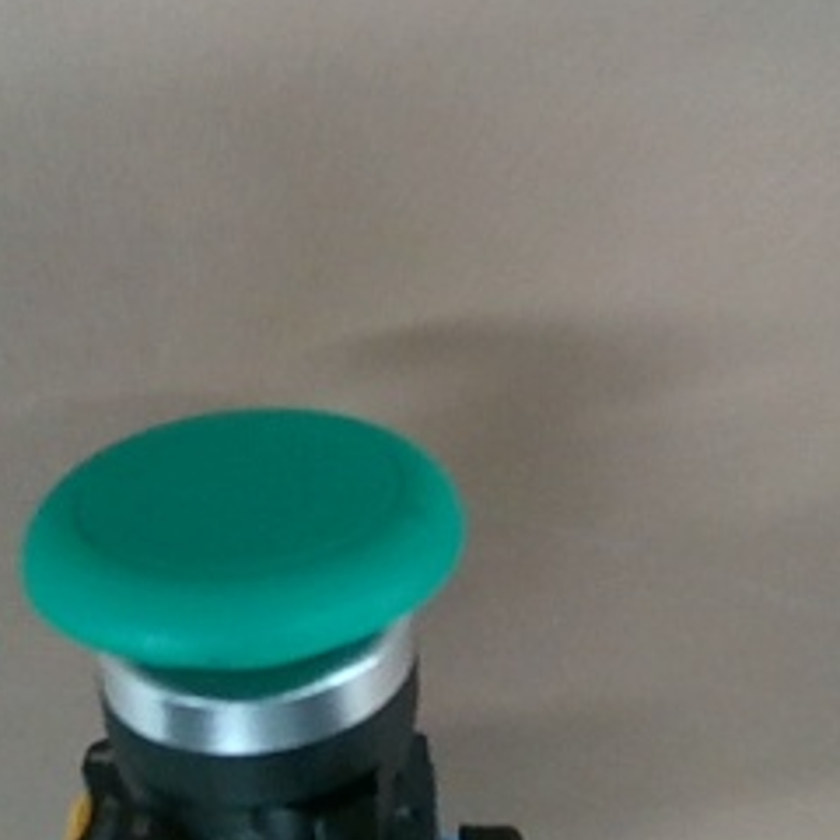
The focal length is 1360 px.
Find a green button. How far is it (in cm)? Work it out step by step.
Location: (243, 540)
Edges: (21, 555), (465, 527)
Size in pixels = √((465 - 21)² + (555 - 527)²) = 445 px
True size ≈ 3.9 cm
Depth = focal length × true size / size in pixels = 1360 × 3.9 / 445 = 11.9 cm
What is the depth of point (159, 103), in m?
0.15
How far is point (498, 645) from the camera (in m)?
0.17
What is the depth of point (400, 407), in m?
0.16
